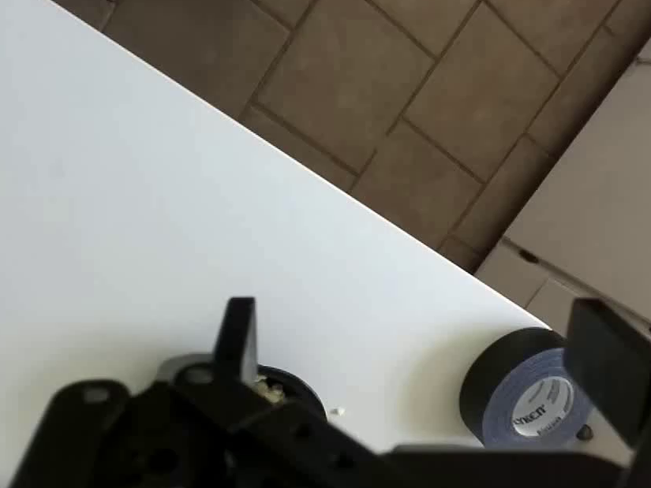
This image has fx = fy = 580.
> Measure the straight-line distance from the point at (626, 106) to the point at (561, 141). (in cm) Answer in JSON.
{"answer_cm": 16.1}
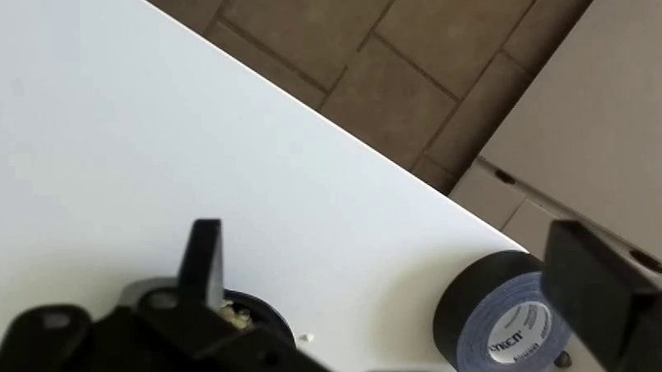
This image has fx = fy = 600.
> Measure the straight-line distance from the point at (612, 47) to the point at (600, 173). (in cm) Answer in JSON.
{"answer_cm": 31.2}
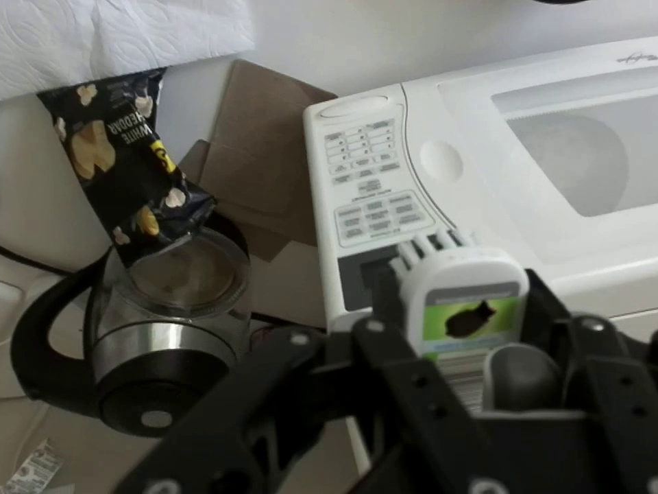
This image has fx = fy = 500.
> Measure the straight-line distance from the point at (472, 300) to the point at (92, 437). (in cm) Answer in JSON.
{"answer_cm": 72.5}
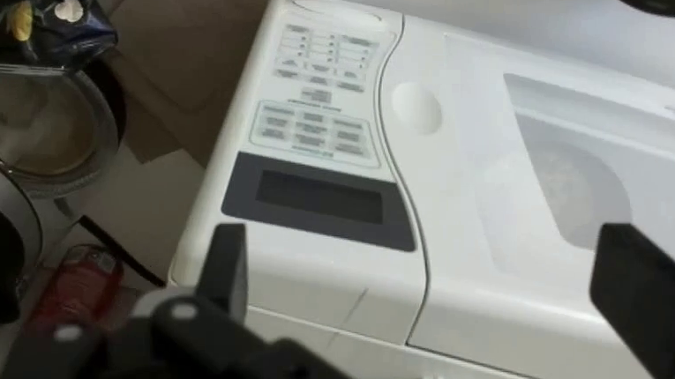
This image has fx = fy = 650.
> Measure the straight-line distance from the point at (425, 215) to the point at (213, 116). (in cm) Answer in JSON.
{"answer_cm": 32.3}
